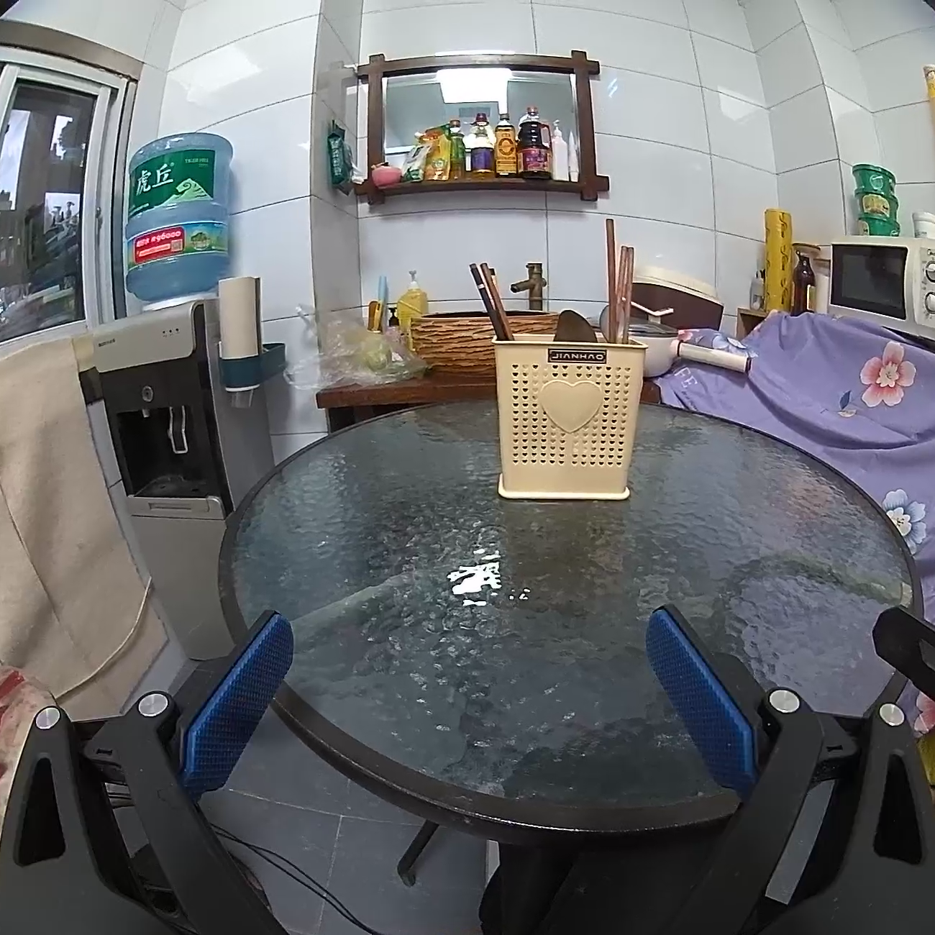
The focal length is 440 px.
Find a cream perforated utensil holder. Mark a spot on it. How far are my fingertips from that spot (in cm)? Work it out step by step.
Where the fingertips would meet: at (470, 599), depth ≈ 13.1 cm
Cream perforated utensil holder: at (569, 400), depth ≈ 38.9 cm
Forward = object depth - fingertip depth = 38.9 - 13.1 = 25.8 cm
Right of the fingertips ≈ 9.0 cm
Down from the fingertips ≈ -11.1 cm
Distance = √(forward² + right² + down²) = √(25.8² + 9.0² + (-11.1)²) = 29.5 cm
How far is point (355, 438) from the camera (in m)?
0.638
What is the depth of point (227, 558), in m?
0.347
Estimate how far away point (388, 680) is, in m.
0.236
